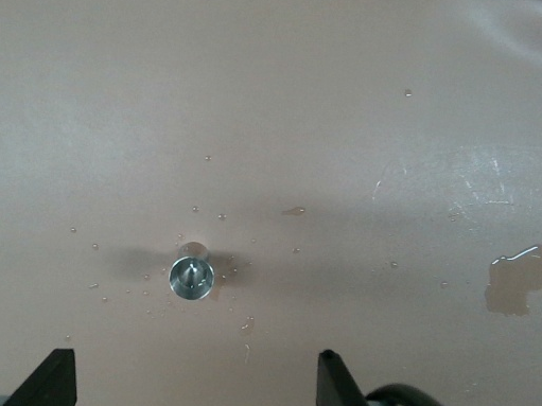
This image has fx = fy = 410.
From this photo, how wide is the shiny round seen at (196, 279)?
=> Approx. 0.049m
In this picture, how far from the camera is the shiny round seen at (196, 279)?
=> Approx. 0.454m
